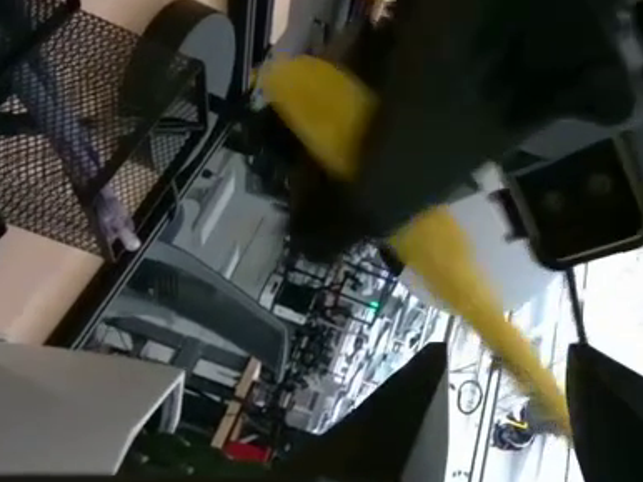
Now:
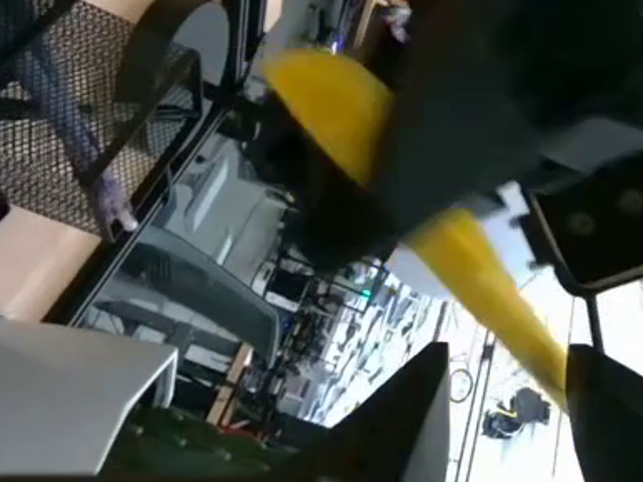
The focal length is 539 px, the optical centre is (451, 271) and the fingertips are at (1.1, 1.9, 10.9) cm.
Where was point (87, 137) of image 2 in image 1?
[86, 152]
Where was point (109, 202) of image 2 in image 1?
[109, 220]
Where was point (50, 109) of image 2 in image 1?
[48, 123]
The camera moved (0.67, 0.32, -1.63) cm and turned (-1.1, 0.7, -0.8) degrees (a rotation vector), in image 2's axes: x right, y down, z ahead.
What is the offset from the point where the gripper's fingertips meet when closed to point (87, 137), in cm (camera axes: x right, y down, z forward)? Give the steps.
Match in image 1: (86, 152)
Lens distortion: small, but there's too little parallax to triangulate reliably
Depth by eye ~ 25.0 cm
Right of the camera ~ -17.1 cm
Down from the camera ~ -6.3 cm
Offset = (right, down, depth) - fingertips = (-17.1, -6.3, 25.0) - (1.1, 1.9, 10.9) = (-18.2, -8.2, 14.1) cm
If I closed now, would that point be between the fingertips? no
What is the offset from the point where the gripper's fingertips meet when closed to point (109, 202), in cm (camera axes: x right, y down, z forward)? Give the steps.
Match in image 1: (109, 220)
Lens distortion: small
With the camera's turn undone = (109, 220) rotated by (1.1, -0.7, 0.8) degrees = (100, 204)
Parallax in x = 100 - 109 = -9 px, too small to triangulate
Depth by eye ~ 25.0 cm
Right of the camera ~ -16.1 cm
Down from the camera ~ -3.2 cm
Offset = (right, down, depth) - fingertips = (-16.1, -3.2, 25.0) - (1.1, 1.9, 10.9) = (-17.2, -5.1, 14.1) cm
If I closed now, would that point be between the fingertips? no
